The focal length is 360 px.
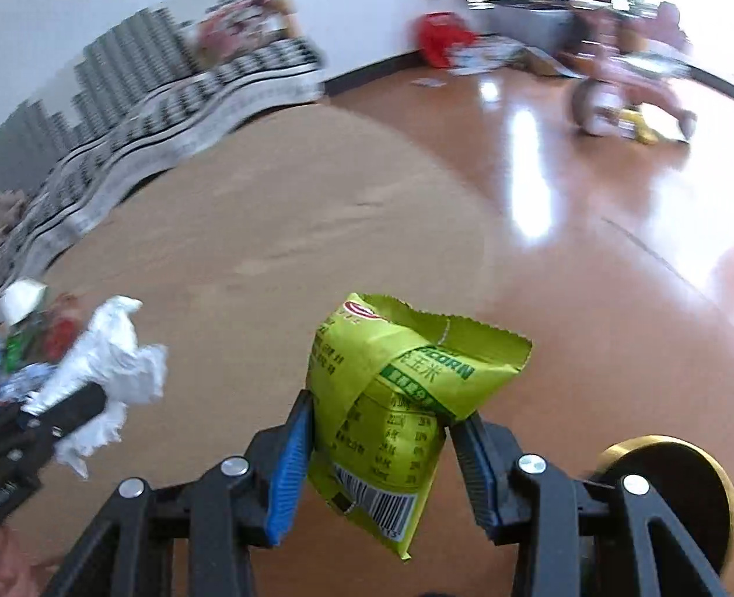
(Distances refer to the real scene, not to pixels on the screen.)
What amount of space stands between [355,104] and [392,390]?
1.841 meters

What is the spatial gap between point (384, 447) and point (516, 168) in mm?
1124

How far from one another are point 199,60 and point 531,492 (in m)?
1.638

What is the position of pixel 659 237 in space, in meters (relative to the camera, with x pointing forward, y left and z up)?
(0.717, -0.784, 0.174)

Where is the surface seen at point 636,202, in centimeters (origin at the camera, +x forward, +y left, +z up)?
(81.0, -79.1, 29.4)

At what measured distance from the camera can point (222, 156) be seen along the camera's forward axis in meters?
0.476

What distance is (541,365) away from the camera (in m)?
0.620

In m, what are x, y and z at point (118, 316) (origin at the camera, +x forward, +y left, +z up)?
(0.154, 0.130, -0.008)

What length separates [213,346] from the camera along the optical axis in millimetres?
247

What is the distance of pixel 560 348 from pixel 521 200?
47.3 cm

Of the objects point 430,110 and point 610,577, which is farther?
point 430,110

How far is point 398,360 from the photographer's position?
9.6 centimetres

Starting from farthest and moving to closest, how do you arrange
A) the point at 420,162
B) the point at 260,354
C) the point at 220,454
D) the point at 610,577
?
1. the point at 420,162
2. the point at 260,354
3. the point at 220,454
4. the point at 610,577

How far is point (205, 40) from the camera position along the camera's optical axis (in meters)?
0.987

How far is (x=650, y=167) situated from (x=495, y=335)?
1.315 metres

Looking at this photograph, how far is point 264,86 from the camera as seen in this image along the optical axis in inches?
36.33

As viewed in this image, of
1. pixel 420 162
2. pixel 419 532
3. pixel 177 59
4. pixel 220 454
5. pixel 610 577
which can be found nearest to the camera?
pixel 610 577

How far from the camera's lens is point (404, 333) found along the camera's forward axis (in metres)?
0.107

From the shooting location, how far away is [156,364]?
148 millimetres

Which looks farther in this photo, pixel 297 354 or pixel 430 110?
pixel 430 110

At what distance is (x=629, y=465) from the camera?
0.264 m

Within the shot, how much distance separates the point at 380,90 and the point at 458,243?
5.909 ft

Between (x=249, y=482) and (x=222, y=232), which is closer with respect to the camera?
(x=249, y=482)
